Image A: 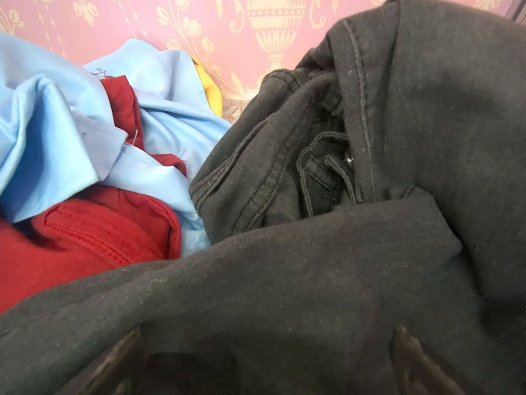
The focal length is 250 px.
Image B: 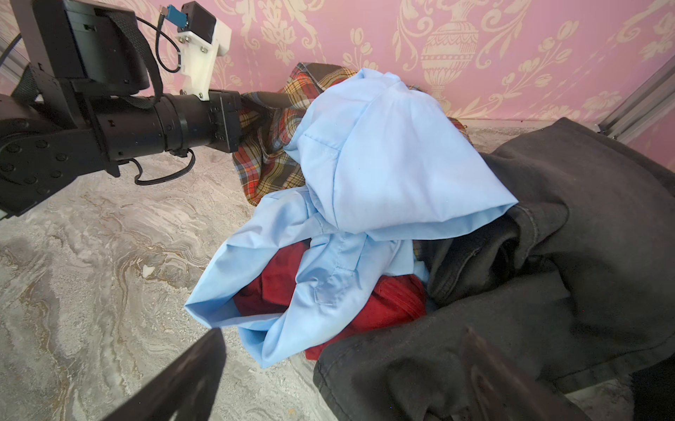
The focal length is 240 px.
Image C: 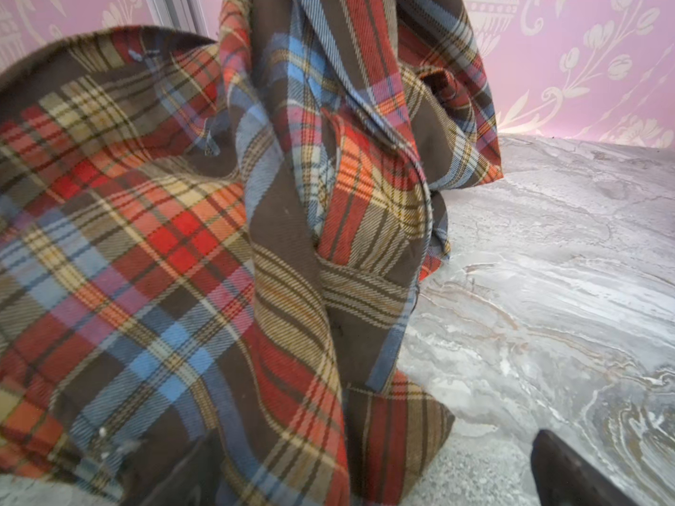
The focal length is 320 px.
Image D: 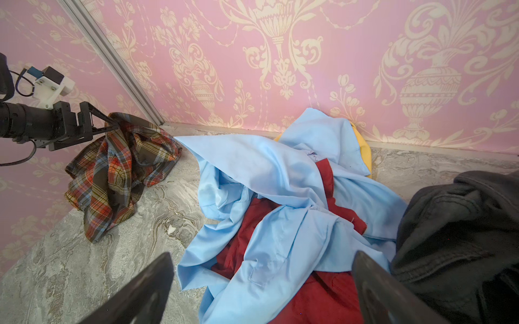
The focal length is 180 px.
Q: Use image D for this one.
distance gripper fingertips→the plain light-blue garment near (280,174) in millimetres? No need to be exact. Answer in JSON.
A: {"estimate_mm": 195}
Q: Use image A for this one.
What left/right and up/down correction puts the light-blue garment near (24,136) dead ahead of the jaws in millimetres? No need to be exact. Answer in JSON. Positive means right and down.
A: {"right_mm": -119, "down_mm": -58}
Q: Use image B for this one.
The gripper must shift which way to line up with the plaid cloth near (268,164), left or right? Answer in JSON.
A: {"estimate": "left"}
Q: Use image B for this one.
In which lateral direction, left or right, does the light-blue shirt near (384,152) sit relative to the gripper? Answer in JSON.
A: {"estimate": "right"}
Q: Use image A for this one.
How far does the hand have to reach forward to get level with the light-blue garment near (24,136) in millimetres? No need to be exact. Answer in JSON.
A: {"estimate_mm": 64}
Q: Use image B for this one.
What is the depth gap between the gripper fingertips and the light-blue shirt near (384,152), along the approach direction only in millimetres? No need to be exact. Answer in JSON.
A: {"estimate_mm": 155}
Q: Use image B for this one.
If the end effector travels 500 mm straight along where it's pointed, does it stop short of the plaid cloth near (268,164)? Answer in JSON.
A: {"estimate": false}
